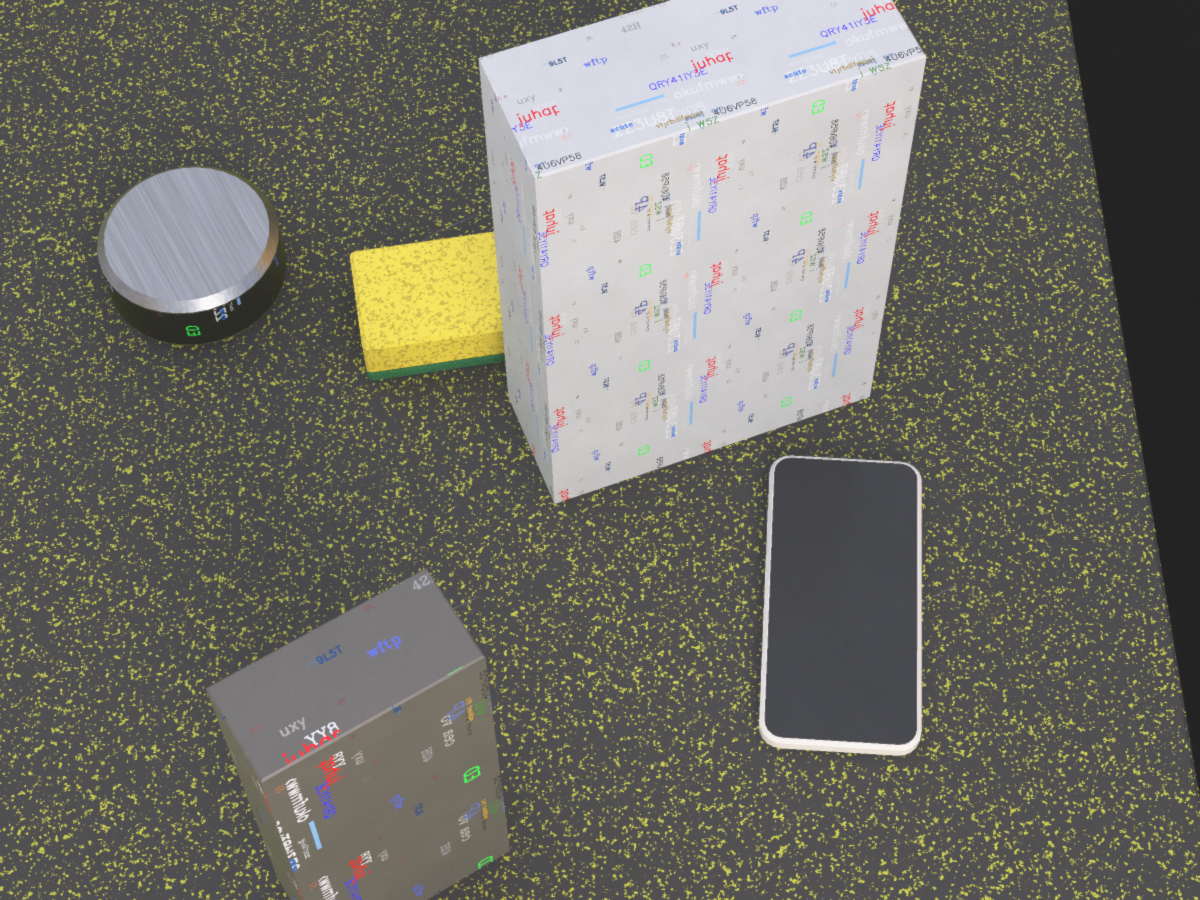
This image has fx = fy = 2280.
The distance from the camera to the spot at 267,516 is 1.027 m.
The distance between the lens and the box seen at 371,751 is 0.793 m.
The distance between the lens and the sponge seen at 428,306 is 1.051 m.
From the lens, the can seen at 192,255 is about 1.059 m away.
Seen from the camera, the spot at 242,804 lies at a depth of 0.956 m.
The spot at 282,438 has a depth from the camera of 1.048 m.
